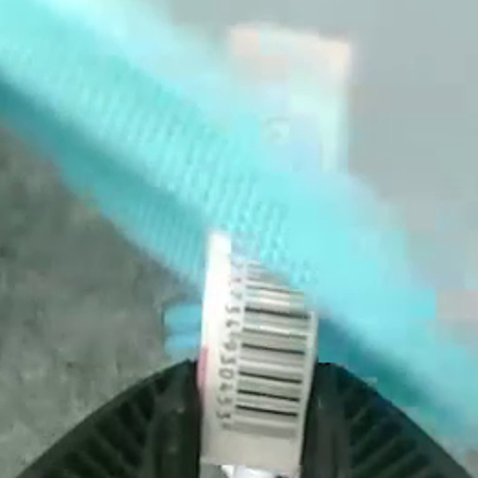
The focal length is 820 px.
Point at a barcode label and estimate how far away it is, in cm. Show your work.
Pixel: (259, 352)
Edges: (251, 465), (263, 270)
Apparent span = √((263 - 251)² + (465 - 270)²) = 195 px
True span ≈ 3.2 cm
Distance = focal length × true span / apparent span = 820 × 3.2 / 195 = 13.5 cm
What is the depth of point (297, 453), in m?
0.130
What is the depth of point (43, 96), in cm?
12.2
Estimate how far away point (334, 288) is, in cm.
12.4
